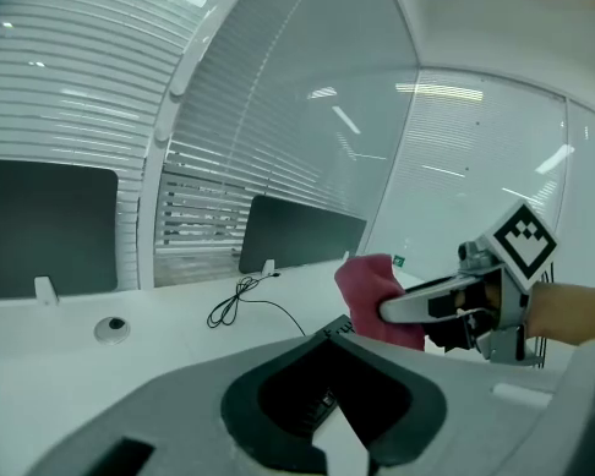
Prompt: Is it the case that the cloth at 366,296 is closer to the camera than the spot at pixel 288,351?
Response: no

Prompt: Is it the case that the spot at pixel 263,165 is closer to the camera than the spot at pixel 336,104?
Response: yes

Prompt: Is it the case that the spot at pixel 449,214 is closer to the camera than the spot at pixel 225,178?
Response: no

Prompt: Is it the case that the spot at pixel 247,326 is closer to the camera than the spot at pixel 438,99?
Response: yes

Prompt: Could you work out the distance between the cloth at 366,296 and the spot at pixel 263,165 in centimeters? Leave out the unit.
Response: 46.9

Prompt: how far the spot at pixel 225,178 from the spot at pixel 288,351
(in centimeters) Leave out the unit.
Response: 46.8

